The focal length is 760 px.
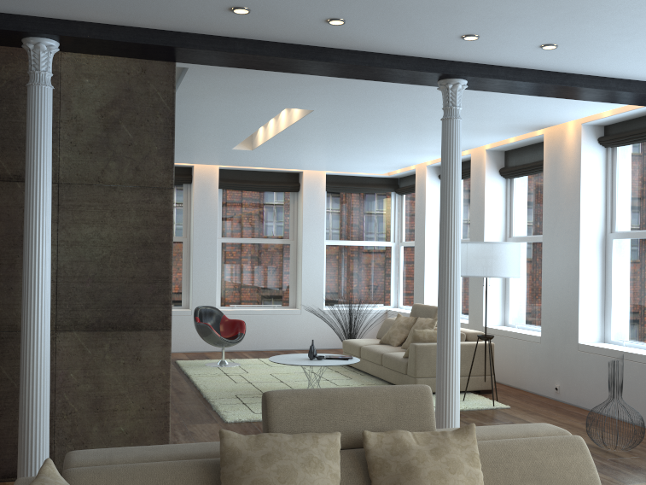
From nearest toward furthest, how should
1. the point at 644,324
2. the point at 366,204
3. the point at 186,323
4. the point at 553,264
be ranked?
1. the point at 644,324
2. the point at 553,264
3. the point at 186,323
4. the point at 366,204

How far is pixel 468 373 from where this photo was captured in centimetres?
858

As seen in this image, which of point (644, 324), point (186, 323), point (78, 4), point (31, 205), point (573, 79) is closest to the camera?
point (78, 4)

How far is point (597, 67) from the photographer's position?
18.7 ft

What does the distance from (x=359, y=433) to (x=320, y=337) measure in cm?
954

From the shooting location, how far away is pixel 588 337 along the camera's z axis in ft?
26.3

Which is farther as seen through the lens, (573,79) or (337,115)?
(337,115)

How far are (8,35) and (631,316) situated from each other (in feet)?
20.4

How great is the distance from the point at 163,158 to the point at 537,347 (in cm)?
522

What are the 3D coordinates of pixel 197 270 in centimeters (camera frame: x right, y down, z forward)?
(-202, 45, 1219)

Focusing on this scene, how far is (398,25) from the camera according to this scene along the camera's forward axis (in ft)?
15.7

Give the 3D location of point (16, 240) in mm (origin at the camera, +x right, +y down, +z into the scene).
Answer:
(-2049, -14, 5095)

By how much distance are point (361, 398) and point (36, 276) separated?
2547mm

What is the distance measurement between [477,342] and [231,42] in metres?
4.44

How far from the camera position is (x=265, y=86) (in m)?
6.55

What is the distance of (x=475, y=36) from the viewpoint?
4.96 meters

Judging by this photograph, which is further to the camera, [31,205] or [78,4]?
[31,205]

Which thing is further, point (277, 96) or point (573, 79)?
point (277, 96)

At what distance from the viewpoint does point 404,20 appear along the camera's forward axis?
468 cm

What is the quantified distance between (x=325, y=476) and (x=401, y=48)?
10.8 ft

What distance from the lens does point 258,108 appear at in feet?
24.7

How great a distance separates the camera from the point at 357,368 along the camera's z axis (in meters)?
10.2

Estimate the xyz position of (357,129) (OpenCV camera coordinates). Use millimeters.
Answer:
(387, -1279, 8585)
